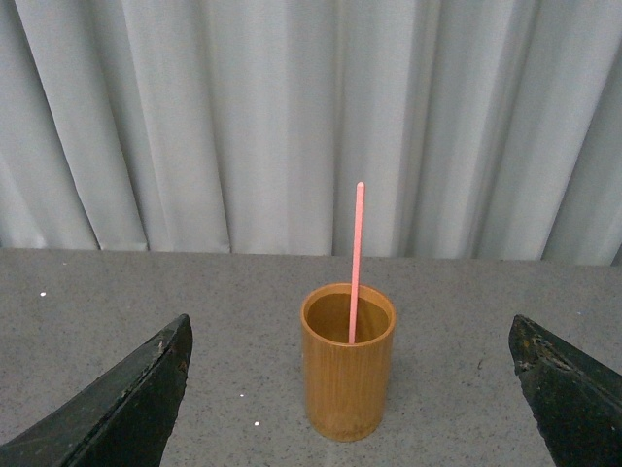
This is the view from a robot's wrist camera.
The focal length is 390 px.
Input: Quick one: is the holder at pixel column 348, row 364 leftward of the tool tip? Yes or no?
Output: no
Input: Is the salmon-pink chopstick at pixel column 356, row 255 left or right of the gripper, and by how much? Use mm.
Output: right by 33
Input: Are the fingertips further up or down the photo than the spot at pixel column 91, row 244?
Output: down
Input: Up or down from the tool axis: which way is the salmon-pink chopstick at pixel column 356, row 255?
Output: down
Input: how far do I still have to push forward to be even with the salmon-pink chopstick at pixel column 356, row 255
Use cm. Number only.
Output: 22.9
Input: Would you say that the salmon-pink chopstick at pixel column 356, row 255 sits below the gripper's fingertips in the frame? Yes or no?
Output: no
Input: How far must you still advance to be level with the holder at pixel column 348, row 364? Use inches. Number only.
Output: 5.7
